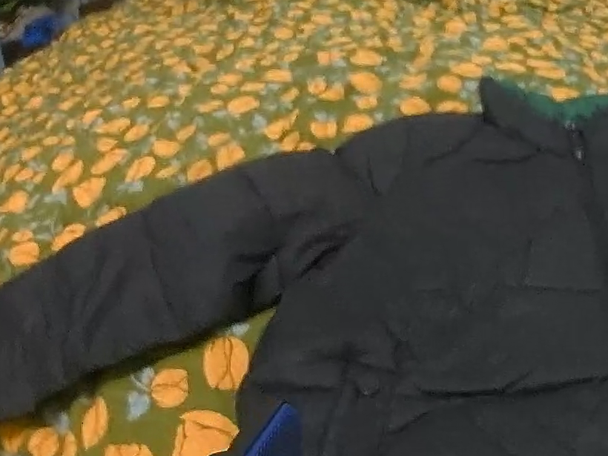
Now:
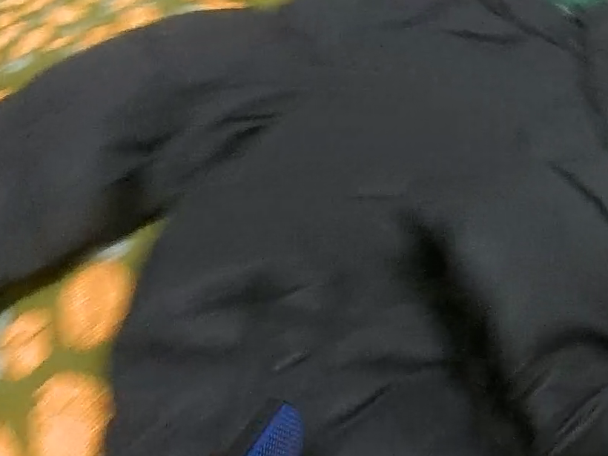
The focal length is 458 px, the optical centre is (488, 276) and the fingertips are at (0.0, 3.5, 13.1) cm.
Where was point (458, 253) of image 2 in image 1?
[488, 325]
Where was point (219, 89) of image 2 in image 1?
[309, 217]
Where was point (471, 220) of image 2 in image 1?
[498, 303]
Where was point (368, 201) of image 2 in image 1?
[421, 294]
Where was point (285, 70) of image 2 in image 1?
[355, 200]
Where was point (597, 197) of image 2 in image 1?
[598, 280]
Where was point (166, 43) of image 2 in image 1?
[260, 181]
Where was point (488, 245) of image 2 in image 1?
[511, 319]
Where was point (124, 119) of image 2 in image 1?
[240, 239]
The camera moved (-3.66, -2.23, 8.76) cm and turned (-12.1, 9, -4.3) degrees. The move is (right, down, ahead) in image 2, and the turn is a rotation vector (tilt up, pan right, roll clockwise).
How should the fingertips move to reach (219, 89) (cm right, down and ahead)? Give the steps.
Match in image 1: (309, 217)
Lens distortion: too large to triangulate
Depth ≈ 20.1 cm
Right of the camera ≈ -14.5 cm
Down from the camera ≈ -10.1 cm
From the fingertips = (right, down, depth) - fingertips = (-14.5, -10.1, 20.1) - (0.0, 3.5, 13.1) = (-14.5, -13.6, 7.0) cm
Between the fingers? no
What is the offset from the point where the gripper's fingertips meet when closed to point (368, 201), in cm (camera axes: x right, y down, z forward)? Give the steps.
Match in image 1: (421, 294)
Lens distortion: too large to triangulate
Depth ≈ 20.0 cm
Right of the camera ≈ -5.4 cm
Down from the camera ≈ -3.4 cm
From the fingertips = (right, down, depth) - fingertips = (-5.4, -3.4, 20.0) - (0.0, 3.5, 13.1) = (-5.4, -6.9, 6.9) cm
Between the fingers? no
